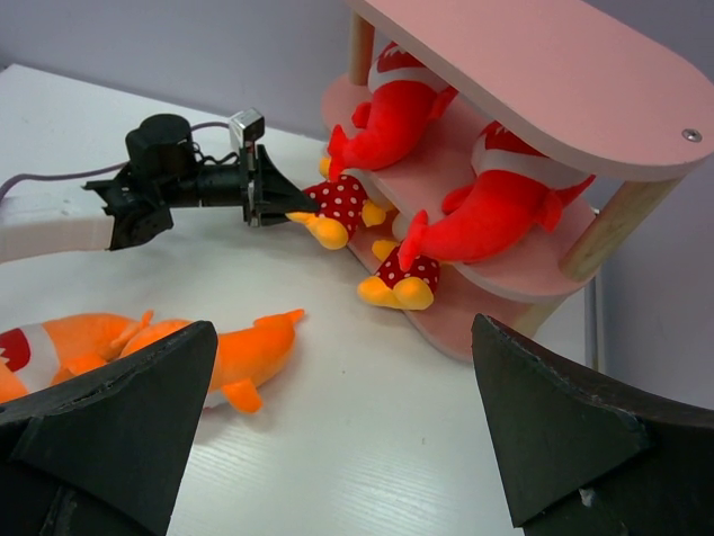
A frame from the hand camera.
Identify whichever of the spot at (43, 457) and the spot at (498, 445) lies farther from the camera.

My answer is the spot at (498, 445).

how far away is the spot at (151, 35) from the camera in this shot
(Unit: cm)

72.7 centimetres.

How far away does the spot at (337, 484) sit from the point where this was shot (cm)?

Somewhere near 48.9 centimetres.

